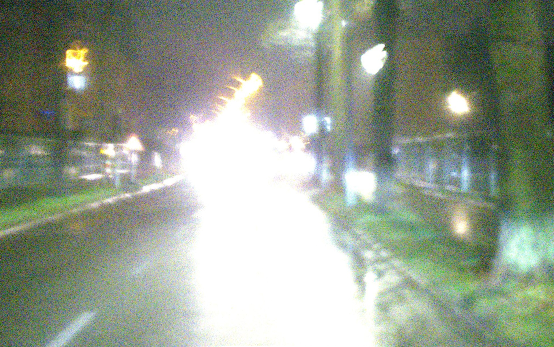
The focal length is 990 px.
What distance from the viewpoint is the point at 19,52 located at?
30.1 metres

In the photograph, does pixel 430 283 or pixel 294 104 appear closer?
pixel 430 283

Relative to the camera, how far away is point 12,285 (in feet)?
38.1

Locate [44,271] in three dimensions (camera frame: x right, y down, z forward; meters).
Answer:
(-3.08, 1.35, 13.20)

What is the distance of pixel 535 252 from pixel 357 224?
38.3 ft

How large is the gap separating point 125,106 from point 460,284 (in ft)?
115

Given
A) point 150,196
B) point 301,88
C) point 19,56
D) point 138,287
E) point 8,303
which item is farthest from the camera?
point 301,88

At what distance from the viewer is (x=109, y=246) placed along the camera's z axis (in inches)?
654

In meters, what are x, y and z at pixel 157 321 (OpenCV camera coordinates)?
(-1.05, 1.34, 8.82)

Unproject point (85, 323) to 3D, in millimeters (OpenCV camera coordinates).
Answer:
(-1690, 1356, 8798)

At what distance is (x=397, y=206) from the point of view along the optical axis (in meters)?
21.3

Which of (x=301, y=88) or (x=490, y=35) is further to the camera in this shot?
(x=301, y=88)

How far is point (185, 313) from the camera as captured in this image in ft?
31.5

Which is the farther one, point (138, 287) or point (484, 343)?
point (138, 287)

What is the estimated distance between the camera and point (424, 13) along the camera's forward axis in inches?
839

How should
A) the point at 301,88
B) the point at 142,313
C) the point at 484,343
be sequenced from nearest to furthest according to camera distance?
the point at 484,343
the point at 142,313
the point at 301,88

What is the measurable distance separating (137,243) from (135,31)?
18.9 m

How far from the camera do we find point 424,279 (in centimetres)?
1170

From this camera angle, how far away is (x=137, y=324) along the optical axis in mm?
8980

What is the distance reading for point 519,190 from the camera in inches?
375

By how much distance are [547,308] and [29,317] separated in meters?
4.77

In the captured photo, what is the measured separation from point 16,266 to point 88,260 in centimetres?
110

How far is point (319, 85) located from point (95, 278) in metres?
39.4
